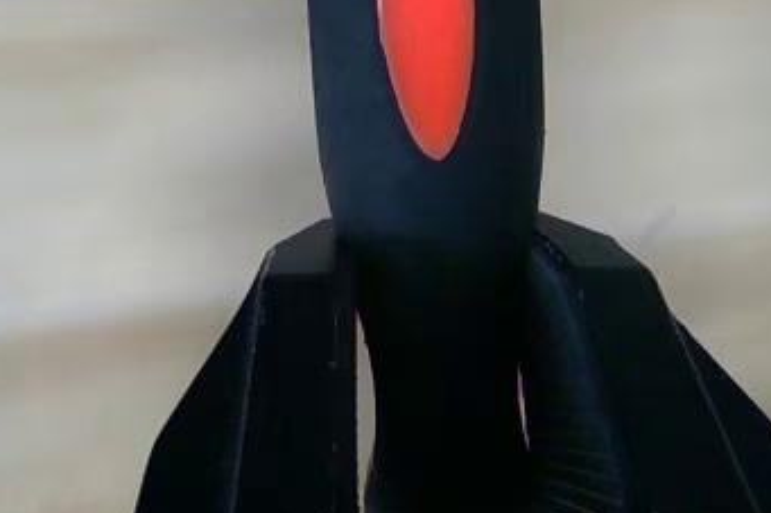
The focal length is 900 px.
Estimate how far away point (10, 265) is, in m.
0.202
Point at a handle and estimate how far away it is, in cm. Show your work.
Position in the image: (423, 73)
Opposite edges: (321, 137), (542, 124)
Size in the image = sqrt((542 - 321)**2 + (137 - 124)**2) = 221 px
Physical size ~ 2.2 cm
Distance = focal length * physical size / size in the image = 900 * 2.2 / 221 = 9.0 cm
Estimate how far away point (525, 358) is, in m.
0.090
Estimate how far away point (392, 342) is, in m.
0.090
